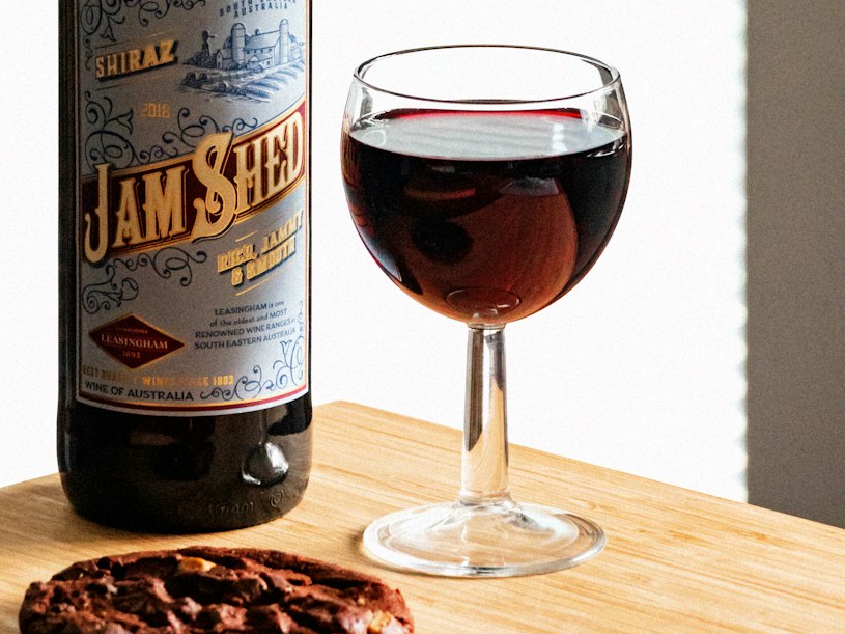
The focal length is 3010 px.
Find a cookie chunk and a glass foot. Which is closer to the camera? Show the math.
Cookie chunk: pixel (217, 619), depth ≈ 76.9 cm
Glass foot: pixel (482, 541), depth ≈ 84.7 cm
Compare the depths: 76.9 < 84.7
Answer: cookie chunk
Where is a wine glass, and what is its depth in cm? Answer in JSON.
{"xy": [483, 253], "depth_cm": 81.3}
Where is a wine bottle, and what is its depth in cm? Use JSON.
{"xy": [184, 79], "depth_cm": 83.4}
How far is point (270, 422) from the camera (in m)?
0.862
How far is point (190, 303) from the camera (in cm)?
84.4
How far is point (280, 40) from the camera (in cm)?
84.6
